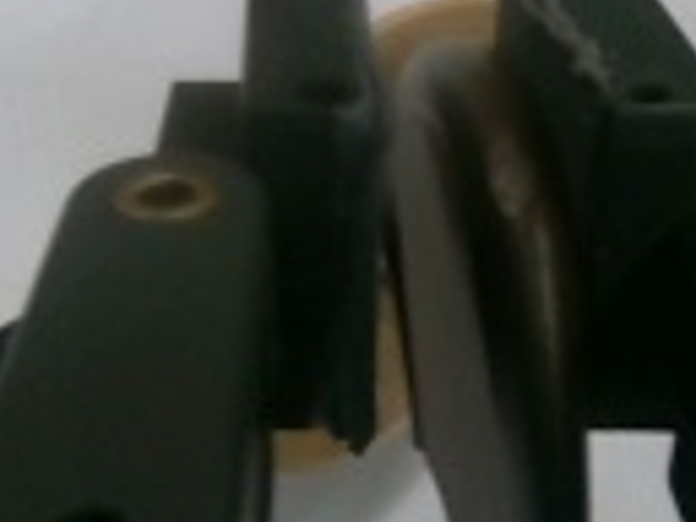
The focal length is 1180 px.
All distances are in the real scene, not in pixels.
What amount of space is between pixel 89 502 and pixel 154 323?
0.01 m

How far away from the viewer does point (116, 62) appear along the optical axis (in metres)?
0.27

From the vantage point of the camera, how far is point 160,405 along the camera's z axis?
0.209 ft

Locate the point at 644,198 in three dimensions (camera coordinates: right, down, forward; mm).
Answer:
(21, -5, 85)

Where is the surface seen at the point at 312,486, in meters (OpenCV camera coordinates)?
(-0.008, 0.048, 0.261)

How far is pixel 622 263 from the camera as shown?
0.09 metres

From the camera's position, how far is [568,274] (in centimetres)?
8.8

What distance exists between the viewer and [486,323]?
89 millimetres

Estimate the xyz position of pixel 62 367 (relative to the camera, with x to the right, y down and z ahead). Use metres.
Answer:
(-0.016, 0.006, 0.066)

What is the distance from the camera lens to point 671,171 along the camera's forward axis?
0.275ft

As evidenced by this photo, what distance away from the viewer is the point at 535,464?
86 millimetres

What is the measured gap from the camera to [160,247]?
0.08m

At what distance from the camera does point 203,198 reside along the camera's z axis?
8.1 centimetres
